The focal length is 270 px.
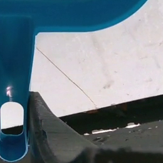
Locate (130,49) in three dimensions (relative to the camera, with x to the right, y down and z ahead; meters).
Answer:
(0.030, -0.020, 0.182)

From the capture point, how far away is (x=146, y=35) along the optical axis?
17.6 cm

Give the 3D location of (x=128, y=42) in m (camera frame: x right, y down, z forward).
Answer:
(0.028, -0.025, 0.178)

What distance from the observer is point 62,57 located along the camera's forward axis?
17.9 centimetres

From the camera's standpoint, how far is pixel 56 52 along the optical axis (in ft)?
0.575

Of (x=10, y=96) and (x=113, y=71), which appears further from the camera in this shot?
(x=113, y=71)

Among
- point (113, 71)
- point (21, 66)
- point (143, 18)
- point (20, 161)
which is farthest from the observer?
point (20, 161)

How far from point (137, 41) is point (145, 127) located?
91 mm

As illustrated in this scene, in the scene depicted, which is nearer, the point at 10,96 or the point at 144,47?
the point at 10,96

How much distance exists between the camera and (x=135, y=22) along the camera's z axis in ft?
0.550

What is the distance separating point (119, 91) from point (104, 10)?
0.307 ft

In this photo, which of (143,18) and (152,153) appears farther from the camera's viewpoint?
(143,18)

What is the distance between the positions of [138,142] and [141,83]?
7.4 centimetres

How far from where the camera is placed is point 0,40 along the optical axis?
0.119 m

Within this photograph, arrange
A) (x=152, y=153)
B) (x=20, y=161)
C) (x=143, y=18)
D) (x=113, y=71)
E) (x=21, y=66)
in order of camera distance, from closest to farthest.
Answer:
(x=152, y=153) < (x=21, y=66) < (x=143, y=18) < (x=113, y=71) < (x=20, y=161)

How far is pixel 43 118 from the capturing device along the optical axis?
100mm

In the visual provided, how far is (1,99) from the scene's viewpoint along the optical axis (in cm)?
12.5

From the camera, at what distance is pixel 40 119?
0.320 ft

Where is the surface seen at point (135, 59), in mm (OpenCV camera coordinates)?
(34, -15, 189)

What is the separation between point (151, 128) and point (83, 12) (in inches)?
5.82

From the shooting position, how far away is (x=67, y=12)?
12.6 centimetres

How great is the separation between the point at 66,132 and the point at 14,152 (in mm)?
54

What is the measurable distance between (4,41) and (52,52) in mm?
57
